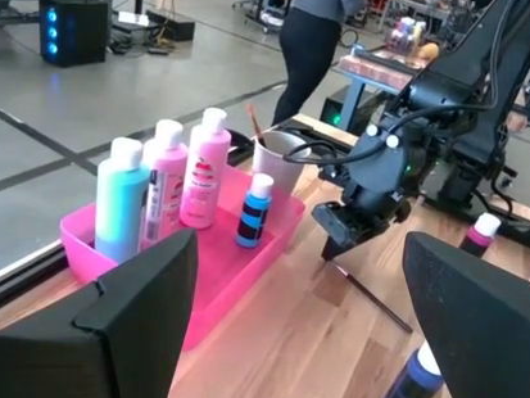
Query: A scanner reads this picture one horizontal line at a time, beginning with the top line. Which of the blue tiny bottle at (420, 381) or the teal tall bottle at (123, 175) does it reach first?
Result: The teal tall bottle.
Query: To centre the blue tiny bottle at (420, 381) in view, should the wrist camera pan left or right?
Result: Right.
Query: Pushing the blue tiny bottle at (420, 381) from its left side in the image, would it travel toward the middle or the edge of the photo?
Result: The edge.
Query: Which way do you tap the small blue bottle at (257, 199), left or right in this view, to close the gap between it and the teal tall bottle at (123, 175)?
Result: Left.
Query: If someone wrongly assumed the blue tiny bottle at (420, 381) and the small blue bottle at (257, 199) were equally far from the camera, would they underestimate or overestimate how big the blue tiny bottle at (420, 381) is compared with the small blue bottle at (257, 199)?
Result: Overestimate.
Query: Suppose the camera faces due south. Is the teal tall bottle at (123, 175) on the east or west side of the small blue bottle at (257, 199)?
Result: East.
